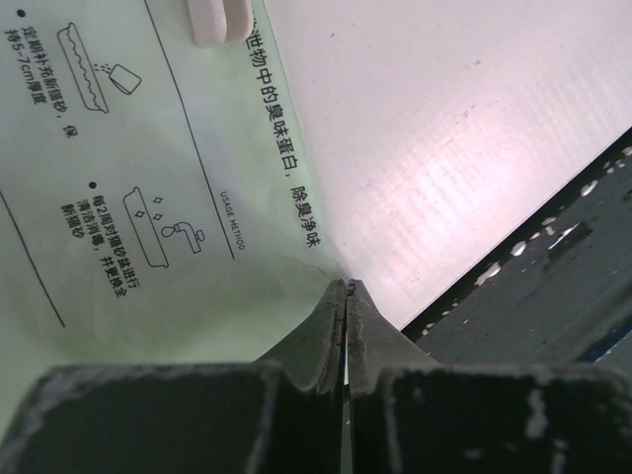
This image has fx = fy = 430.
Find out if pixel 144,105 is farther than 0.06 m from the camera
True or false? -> true
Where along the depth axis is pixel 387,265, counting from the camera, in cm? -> about 15.1 cm
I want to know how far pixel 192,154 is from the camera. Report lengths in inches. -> about 5.1 in
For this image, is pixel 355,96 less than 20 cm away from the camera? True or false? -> true
